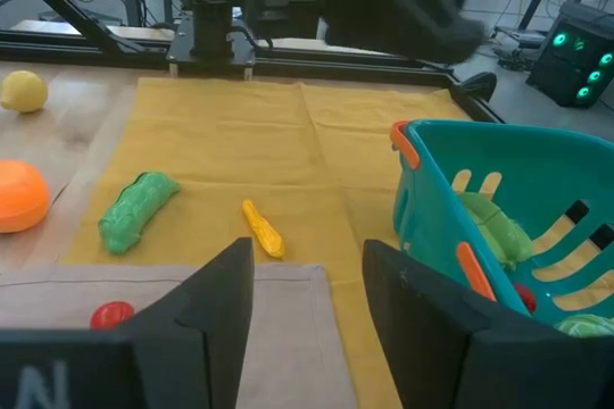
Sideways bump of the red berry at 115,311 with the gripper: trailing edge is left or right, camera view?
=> right
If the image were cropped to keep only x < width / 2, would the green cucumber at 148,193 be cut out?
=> no
